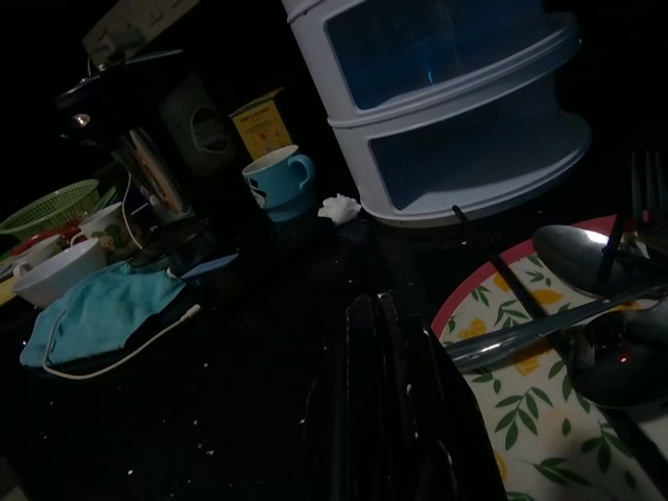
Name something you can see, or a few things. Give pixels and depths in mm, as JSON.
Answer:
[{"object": "blue mug", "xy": [276, 182], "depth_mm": 559}]

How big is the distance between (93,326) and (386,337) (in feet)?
1.725

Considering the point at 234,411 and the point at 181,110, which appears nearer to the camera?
the point at 234,411

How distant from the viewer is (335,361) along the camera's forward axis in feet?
0.259

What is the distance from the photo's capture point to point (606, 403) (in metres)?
0.171

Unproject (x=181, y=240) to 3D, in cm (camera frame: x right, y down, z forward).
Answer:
(-22.8, -1.0, 62.3)

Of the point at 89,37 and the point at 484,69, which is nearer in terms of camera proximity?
the point at 484,69

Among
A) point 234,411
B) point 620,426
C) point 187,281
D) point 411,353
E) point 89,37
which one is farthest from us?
point 89,37

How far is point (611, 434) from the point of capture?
169 millimetres

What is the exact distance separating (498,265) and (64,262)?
2.336ft

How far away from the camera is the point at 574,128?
1.325 ft

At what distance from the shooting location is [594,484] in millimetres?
159

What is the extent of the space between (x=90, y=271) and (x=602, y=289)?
0.692m

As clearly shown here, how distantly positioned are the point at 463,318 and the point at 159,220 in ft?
1.817

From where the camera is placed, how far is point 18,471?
1.171 ft

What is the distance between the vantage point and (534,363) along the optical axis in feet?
0.690

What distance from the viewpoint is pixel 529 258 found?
0.904 feet

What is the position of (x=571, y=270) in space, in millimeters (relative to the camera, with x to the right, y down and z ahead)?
(137, 14, 244)
